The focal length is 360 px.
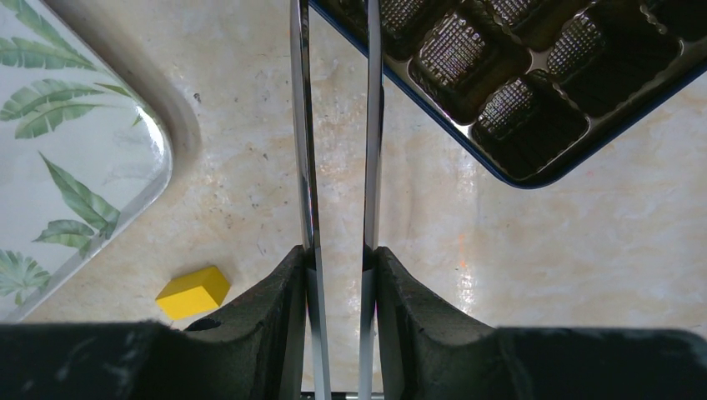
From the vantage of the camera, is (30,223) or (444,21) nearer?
(444,21)

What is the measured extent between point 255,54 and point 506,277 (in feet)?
0.78

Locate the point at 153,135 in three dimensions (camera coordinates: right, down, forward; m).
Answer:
(-0.136, -0.045, 0.243)

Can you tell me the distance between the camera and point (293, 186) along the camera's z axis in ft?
0.84

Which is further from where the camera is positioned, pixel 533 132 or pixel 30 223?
pixel 30 223

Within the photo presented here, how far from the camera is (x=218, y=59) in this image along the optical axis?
21.9 cm

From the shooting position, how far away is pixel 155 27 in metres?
0.21

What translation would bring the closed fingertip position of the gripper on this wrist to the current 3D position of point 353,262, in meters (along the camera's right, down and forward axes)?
(0.003, 0.027, 0.135)

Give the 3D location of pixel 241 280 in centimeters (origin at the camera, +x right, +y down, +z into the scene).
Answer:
(-9.5, 6.6, 30.5)

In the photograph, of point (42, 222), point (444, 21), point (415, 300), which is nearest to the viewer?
point (415, 300)

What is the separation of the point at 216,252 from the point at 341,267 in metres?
0.10

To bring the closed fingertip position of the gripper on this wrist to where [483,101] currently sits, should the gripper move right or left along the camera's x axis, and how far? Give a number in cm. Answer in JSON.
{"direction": "right", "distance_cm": 6.8}

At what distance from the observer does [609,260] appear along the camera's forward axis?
26.2cm

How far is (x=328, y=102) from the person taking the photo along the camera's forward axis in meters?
0.23

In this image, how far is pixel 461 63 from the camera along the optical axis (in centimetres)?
20.3

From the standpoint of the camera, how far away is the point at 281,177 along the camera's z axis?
254mm

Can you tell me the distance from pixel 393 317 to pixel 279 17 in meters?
0.19

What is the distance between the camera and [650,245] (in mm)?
253

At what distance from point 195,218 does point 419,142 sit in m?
0.18

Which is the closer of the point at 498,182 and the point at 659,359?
the point at 659,359

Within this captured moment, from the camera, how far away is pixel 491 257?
0.27 metres

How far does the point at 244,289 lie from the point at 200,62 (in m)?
0.18

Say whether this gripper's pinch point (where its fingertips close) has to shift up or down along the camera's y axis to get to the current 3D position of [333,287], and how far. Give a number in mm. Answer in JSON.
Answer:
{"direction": "down", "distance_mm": 50}

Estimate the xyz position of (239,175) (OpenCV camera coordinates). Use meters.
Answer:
(-0.081, -0.019, 0.256)

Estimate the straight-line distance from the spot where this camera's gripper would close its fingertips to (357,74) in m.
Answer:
0.12

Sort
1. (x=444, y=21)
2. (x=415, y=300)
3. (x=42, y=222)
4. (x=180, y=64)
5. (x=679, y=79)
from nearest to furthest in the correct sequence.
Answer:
(x=415, y=300) → (x=679, y=79) → (x=444, y=21) → (x=180, y=64) → (x=42, y=222)

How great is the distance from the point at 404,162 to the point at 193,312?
209 mm
